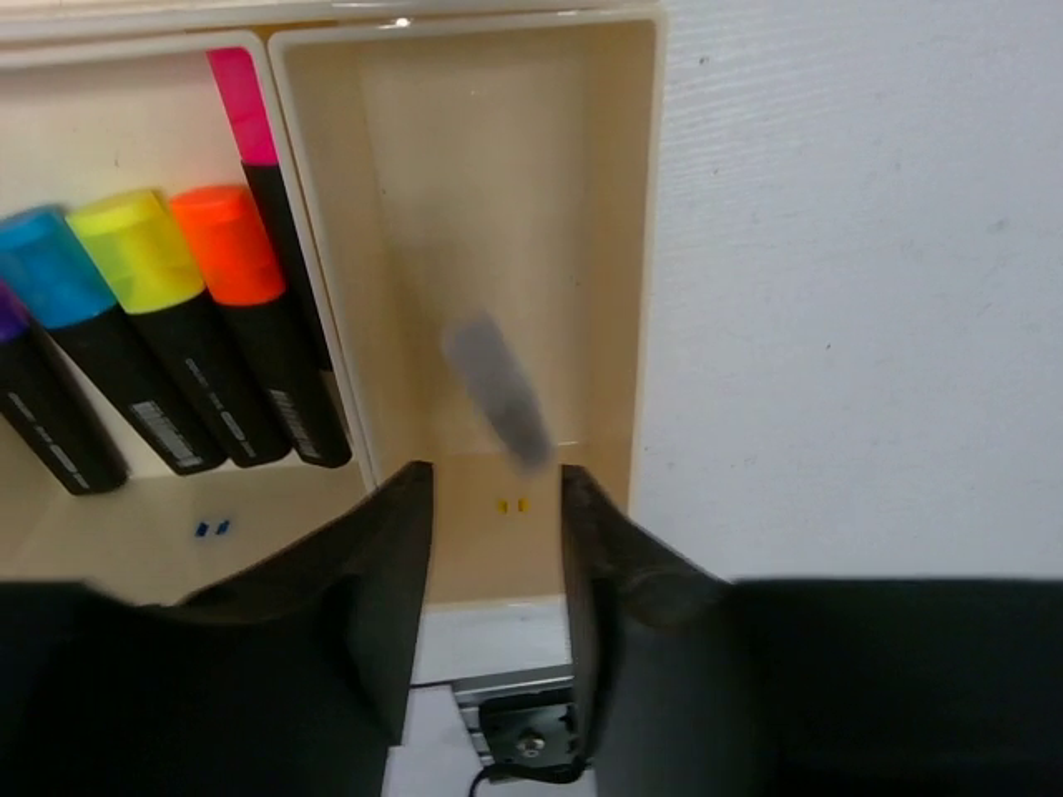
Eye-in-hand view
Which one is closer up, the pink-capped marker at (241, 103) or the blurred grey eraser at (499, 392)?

The pink-capped marker

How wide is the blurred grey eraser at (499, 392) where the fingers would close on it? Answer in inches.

0.9 inches

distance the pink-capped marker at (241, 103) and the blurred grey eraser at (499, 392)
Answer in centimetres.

12.7 centimetres

